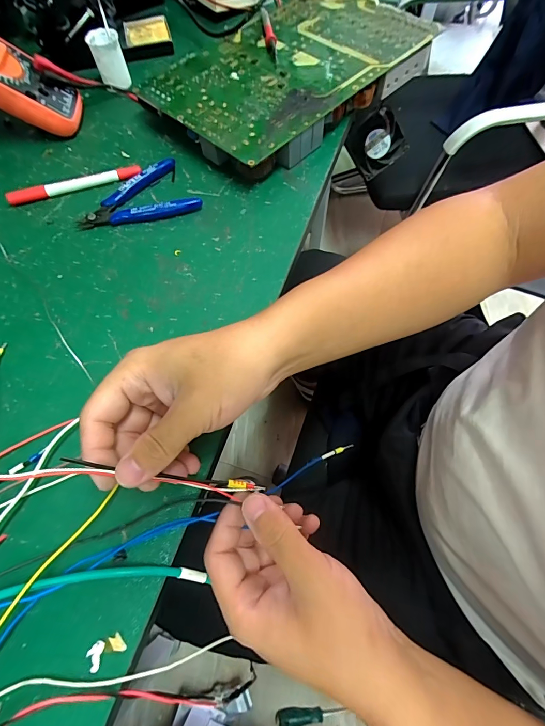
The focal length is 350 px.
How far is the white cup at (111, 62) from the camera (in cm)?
42.9
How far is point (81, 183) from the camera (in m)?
0.366
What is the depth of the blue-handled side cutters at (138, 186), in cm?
36.7
